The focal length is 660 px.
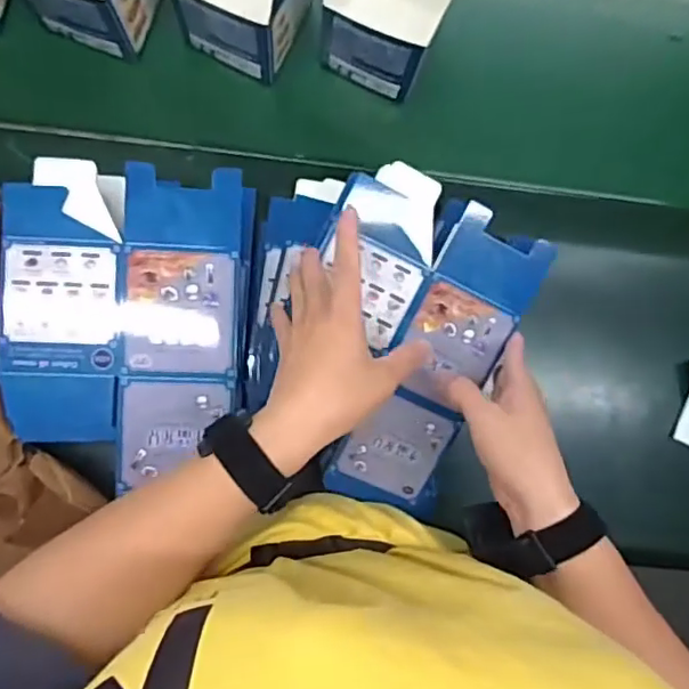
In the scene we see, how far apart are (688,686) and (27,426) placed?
43.1 cm

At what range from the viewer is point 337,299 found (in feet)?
1.30

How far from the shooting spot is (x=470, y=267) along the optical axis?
48.3 cm

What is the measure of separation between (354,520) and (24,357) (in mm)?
246

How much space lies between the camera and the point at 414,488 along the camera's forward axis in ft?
1.71

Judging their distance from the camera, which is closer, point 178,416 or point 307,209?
point 178,416

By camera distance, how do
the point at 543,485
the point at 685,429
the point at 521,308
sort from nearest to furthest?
the point at 543,485 → the point at 521,308 → the point at 685,429

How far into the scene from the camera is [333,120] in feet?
1.94

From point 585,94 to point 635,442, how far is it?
12.42 inches

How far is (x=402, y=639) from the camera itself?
0.24 m

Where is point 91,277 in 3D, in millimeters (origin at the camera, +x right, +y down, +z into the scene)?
(-172, -46, 445)

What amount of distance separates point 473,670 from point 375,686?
3.7 centimetres

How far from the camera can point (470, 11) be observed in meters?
0.58

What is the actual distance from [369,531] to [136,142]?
36.6 cm

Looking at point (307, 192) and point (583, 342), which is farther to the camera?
point (583, 342)

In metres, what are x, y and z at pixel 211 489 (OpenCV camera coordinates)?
(-0.071, 0.078, 0.349)

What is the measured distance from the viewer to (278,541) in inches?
16.03

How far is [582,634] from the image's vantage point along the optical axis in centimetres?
26.1

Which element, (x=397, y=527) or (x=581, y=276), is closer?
(x=397, y=527)

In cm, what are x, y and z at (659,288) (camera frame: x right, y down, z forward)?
(28.3, -5.1, 60.1)

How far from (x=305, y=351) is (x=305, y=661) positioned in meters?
0.19

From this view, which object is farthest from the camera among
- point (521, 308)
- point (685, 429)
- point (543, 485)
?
point (685, 429)

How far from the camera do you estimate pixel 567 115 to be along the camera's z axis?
2.014 ft
